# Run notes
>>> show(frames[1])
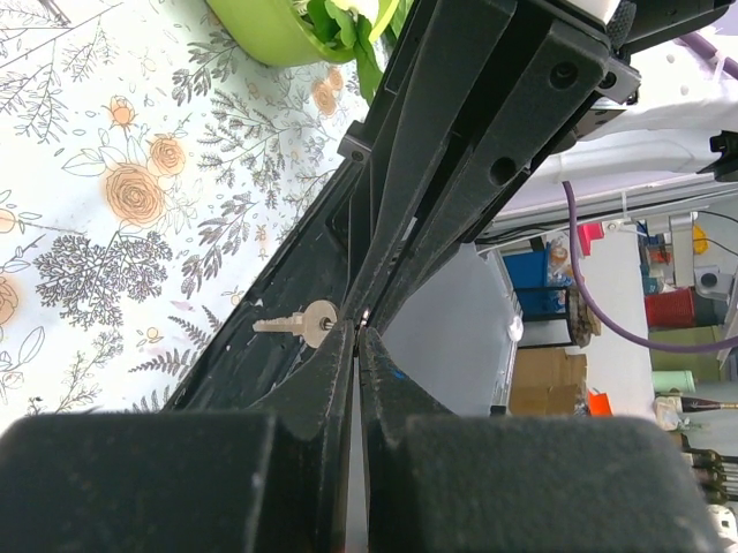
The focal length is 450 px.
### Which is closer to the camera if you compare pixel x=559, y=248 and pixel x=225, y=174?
Pixel x=225, y=174

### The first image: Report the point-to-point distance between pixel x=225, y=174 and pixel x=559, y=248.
268.5 centimeters

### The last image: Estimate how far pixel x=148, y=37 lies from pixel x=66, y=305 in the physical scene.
19.8 centimeters

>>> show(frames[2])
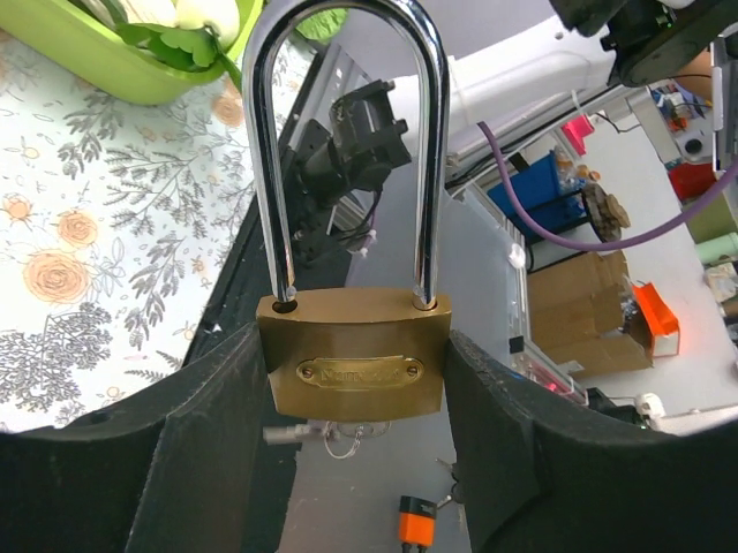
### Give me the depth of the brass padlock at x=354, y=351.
13.0 centimeters

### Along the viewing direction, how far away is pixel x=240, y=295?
42.6 centimeters

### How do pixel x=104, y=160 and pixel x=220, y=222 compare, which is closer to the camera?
Pixel x=104, y=160

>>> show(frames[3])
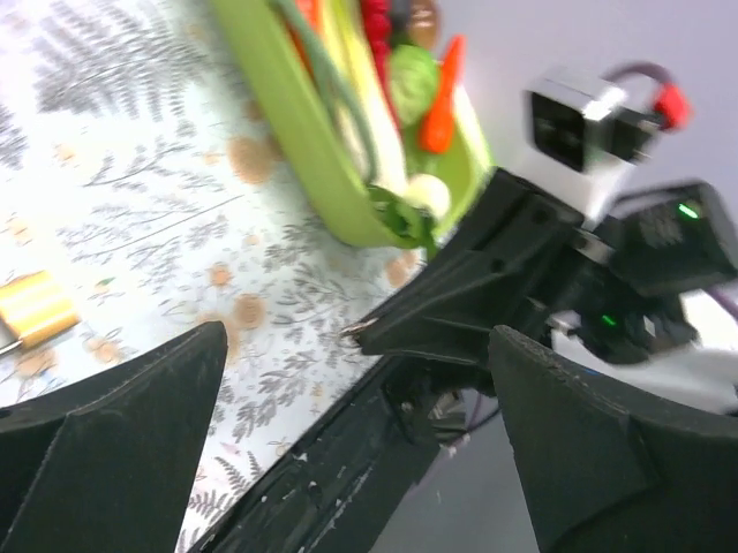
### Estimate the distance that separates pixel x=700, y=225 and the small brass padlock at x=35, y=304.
37.8 centimeters

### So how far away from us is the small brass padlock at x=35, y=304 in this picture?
25.8 centimeters

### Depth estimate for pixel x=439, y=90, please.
54.8 centimeters

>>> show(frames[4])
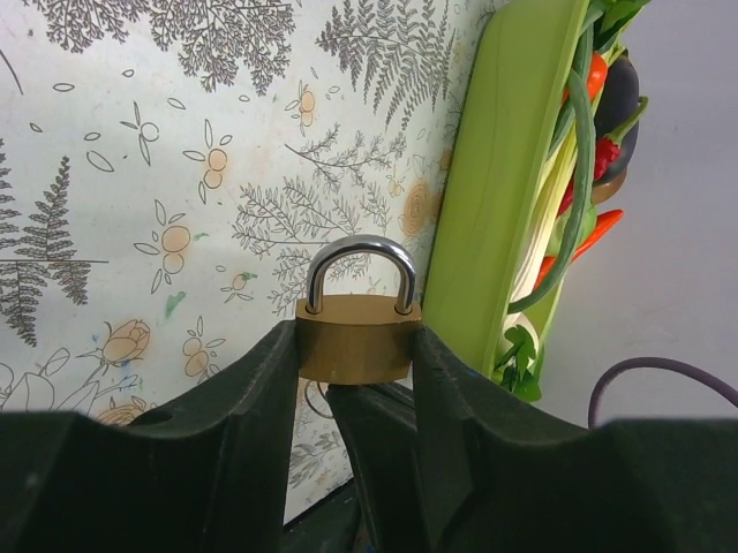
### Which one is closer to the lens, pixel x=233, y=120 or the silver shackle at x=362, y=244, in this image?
The silver shackle at x=362, y=244

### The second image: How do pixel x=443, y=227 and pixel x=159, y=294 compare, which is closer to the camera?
Pixel x=159, y=294

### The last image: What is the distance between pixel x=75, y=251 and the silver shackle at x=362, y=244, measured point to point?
9.9 centimeters

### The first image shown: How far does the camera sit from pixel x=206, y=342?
32.5 centimeters

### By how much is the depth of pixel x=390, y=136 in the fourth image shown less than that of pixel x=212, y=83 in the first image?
6.7 centimeters

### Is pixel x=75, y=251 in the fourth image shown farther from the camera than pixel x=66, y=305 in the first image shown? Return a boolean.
False

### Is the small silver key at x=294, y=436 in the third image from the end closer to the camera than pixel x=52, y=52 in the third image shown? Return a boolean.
False

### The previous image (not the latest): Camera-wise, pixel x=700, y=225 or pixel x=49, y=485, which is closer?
Pixel x=49, y=485

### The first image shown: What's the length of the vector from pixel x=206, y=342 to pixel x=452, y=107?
25.3 centimeters

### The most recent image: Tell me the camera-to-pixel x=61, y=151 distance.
13.7 centimeters

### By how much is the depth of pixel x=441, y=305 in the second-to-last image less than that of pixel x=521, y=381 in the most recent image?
14.6 centimeters

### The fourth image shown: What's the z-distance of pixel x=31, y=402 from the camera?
14.9 centimeters

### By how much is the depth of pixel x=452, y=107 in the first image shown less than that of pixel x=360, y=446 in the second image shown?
33.2 centimeters

